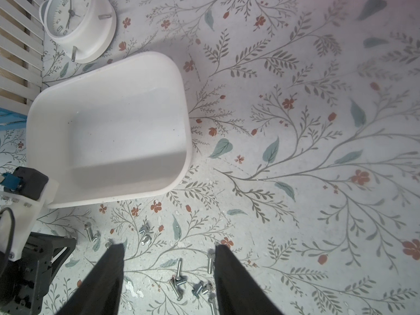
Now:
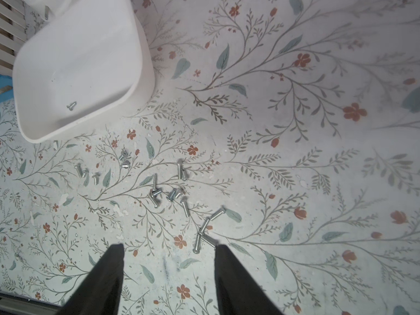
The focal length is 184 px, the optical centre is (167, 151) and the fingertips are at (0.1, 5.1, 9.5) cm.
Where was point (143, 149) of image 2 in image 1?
[168, 227]
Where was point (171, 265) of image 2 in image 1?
out of view
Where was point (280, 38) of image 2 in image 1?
[337, 146]
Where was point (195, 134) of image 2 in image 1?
[231, 226]
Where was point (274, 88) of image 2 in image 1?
[327, 200]
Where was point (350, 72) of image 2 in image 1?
[413, 205]
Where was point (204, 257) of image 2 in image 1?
out of view
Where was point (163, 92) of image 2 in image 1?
[198, 169]
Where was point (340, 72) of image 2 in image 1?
[401, 202]
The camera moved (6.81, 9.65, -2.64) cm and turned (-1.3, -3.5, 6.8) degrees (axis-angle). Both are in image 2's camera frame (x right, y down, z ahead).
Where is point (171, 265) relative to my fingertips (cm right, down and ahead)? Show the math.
Match in image 1: out of view, so can't triangulate
Depth ≈ 26.9 cm
Right of the camera ≈ 0.5 cm
Down from the camera ≈ 15.6 cm
From the fingertips = (right, down, depth) − fingertips = (0.5, 15.6, 26.9) − (0.1, 5.1, 9.5) = (0.4, 10.5, 17.4) cm
Between the fingers? no
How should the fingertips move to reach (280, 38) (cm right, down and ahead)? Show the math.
Match in image 1: (337, 146)
Lens distortion: small, but non-square pixels can throw off triangulation
Depth ≈ 22.6 cm
Right of the camera ≈ 13.9 cm
Down from the camera ≈ -12.9 cm
From the fingertips = (right, down, depth) − fingertips = (13.9, -12.9, 22.6) − (0.1, 5.1, 9.5) = (13.8, -18.0, 13.1) cm
Between the fingers? no
